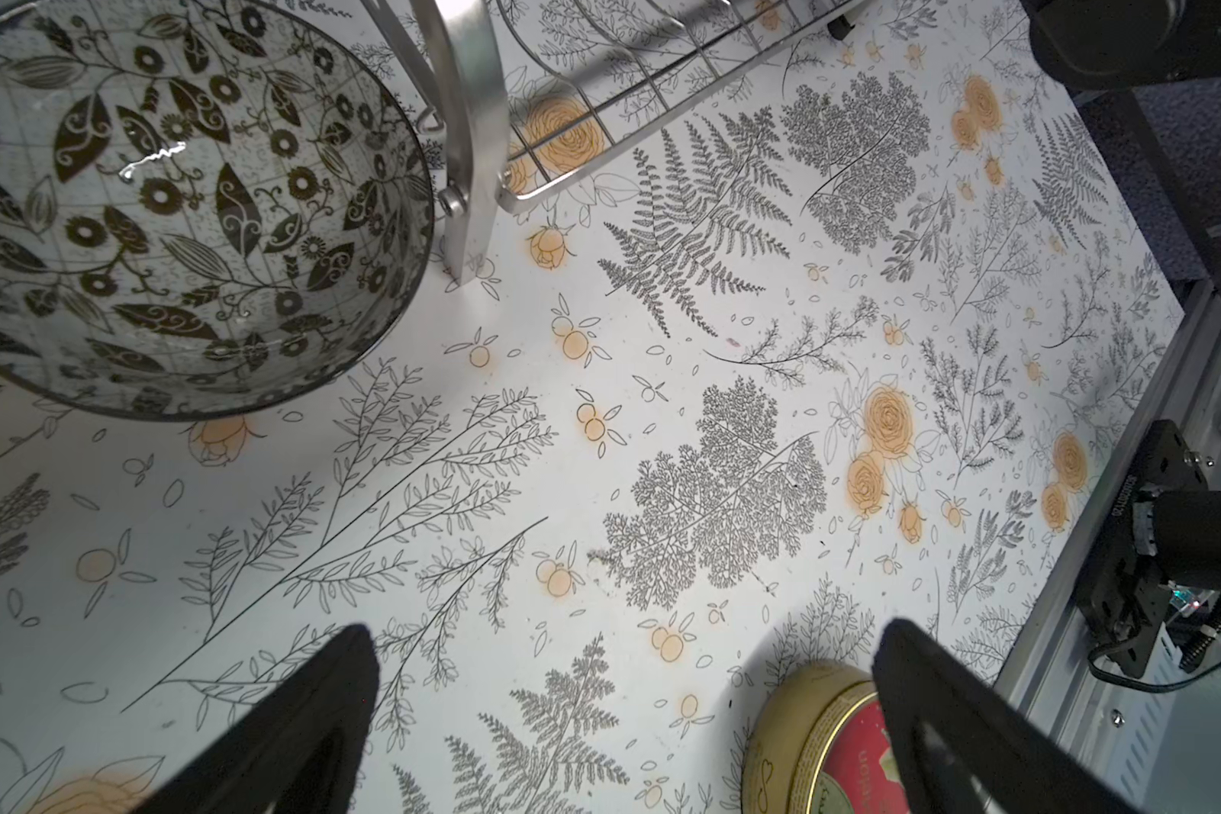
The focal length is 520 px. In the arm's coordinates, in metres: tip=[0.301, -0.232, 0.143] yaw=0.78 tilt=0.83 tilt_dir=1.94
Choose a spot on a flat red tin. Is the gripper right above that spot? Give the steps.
Flat red tin: pixel (824, 738)
Where the gripper would land: (497, 570)
Gap right in the picture ≈ 0.130 m
Gap up in the picture ≈ -0.062 m
Picture right, in the arm's axes = (cos(yaw), sin(yaw)) = (cos(0.78), sin(0.78)) = (0.711, 0.703)
Picture up, in the arm's axes = (-sin(yaw), cos(yaw)) = (-0.703, 0.711)
Move = gap right · picture right + gap up · picture up = 0.130 · (0.711, 0.703) + (-0.062) · (-0.703, 0.711) = (0.136, 0.047) m
New position = tip + move = (0.301, -0.232) + (0.136, 0.047) = (0.437, -0.185) m
Distance to move = √(0.136² + 0.047²) = 0.144 m
Lined up (within 0.02 m)? 0.144 ≥ 0.02, so no
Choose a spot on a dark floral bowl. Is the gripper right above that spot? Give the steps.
Dark floral bowl: pixel (150, 201)
Where the gripper would land: (497, 570)
Gap right in the picture ≈ -0.126 m
Gap up in the picture ≈ 0.115 m
Picture right, in the arm's axes = (cos(yaw), sin(yaw)) = (cos(0.78), sin(0.78)) = (0.711, 0.703)
Picture up, in the arm's axes = (-sin(yaw), cos(yaw)) = (-0.703, 0.711)
Move = gap right · picture right + gap up · picture up = -0.126 · (0.711, 0.703) + 0.115 · (-0.703, 0.711) = (-0.170, -0.007) m
New position = tip + move = (0.301, -0.232) + (-0.170, -0.007) = (0.131, -0.239) m
Distance to move = √((-0.170)² + (-0.007)²) = 0.170 m
Lined up (within 0.02 m)? 0.170 ≥ 0.02, so no
